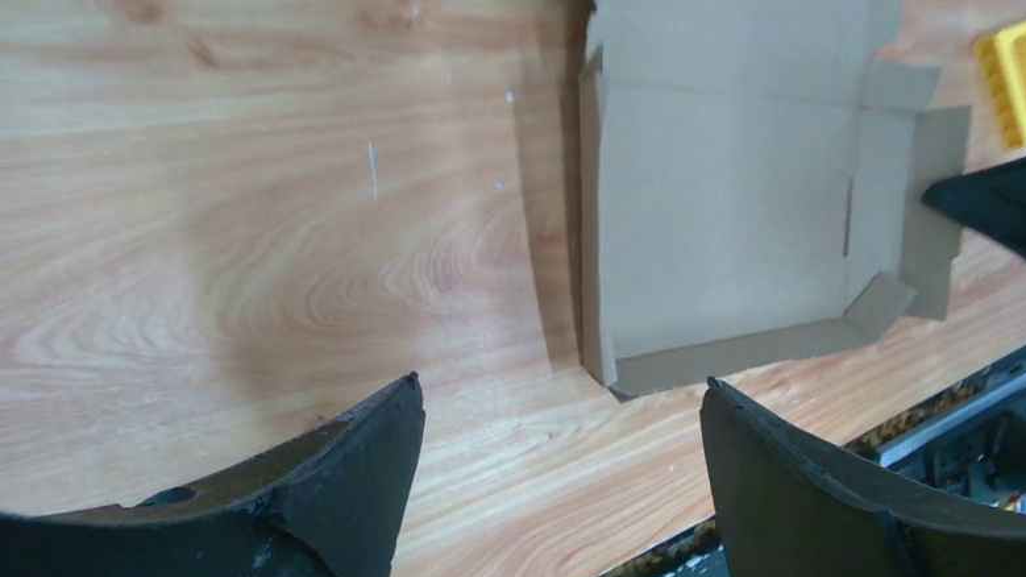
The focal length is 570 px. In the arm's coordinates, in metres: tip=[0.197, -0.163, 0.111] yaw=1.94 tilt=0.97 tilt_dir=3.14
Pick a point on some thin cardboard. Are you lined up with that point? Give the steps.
Thin cardboard: pixel (768, 144)
Going straight down, the gripper lands at: (443, 356)
Gap right in the picture ≈ 0.186 m
Gap up in the picture ≈ 0.118 m
Picture right, in the arm's axes = (cos(yaw), sin(yaw)) = (cos(1.94), sin(1.94)) = (-0.361, 0.933)
Picture up, in the arm's axes = (-sin(yaw), cos(yaw)) = (-0.933, -0.361)
Move = gap right × picture right + gap up × picture up = 0.186 × (-0.361, 0.933) + 0.118 × (-0.933, -0.361) = (-0.177, 0.131) m
Goal = tip + move = (0.197, -0.163) + (-0.177, 0.131) = (0.020, -0.032) m
Distance to move = √((-0.177)² + 0.131²) = 0.220 m
Lined up (within 0.02 m)? 0.220 ≥ 0.02, so no
